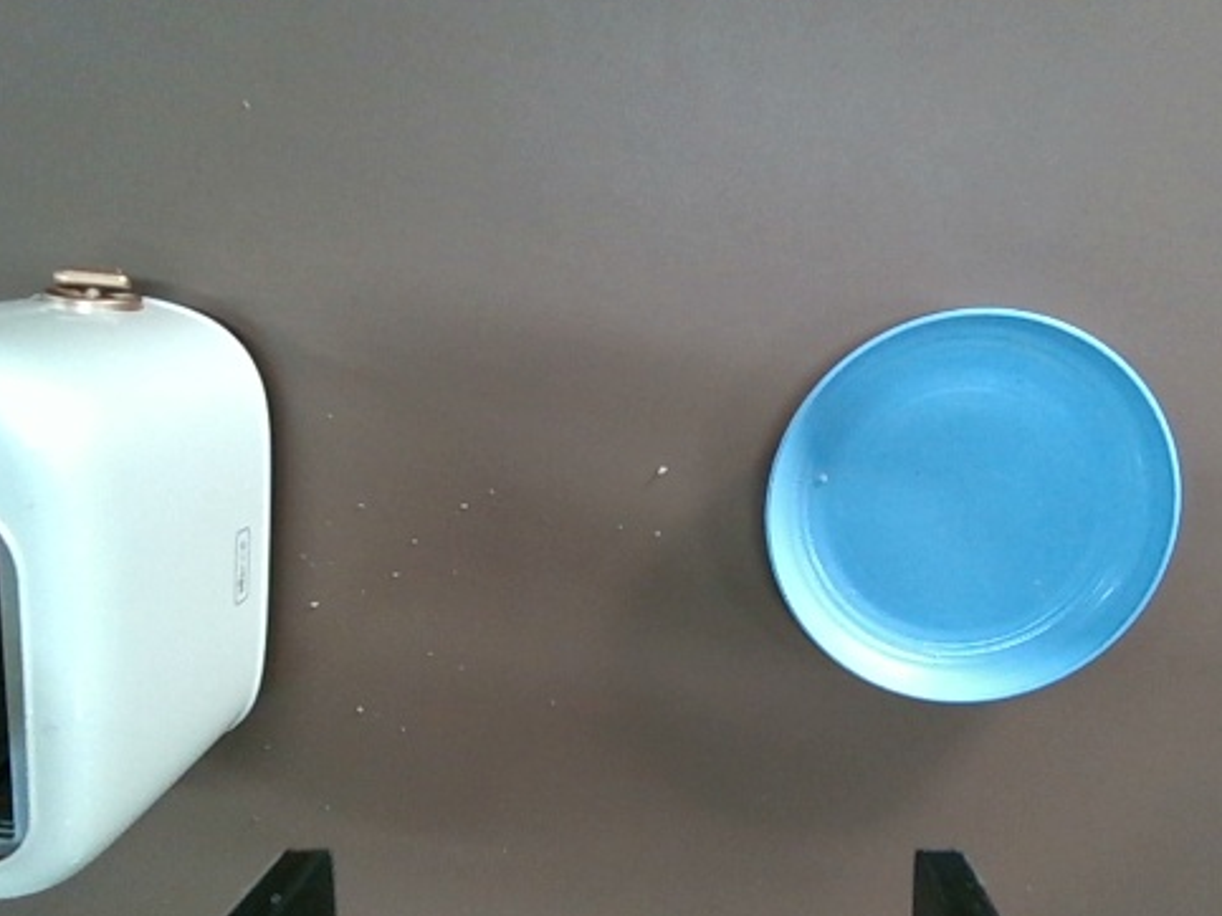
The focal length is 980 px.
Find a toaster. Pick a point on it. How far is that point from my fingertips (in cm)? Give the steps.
Where the fingertips would meet: pixel (627, 869), depth: about 16.4 cm
Toaster: pixel (69, 436), depth: about 33.8 cm
Forward = object depth - fingertip depth = 33.8 - 16.4 = 17.4 cm
Right of the fingertips: about -20.5 cm
Down from the fingertips: about -8.4 cm
Total distance = sqrt(forward^2 + right^2 + down^2) = sqrt(17.4^2 + (-20.5)^2 + (-8.4)^2) = 28.2 cm
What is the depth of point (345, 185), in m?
0.461
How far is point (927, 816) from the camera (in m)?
0.547
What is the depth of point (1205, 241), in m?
0.460
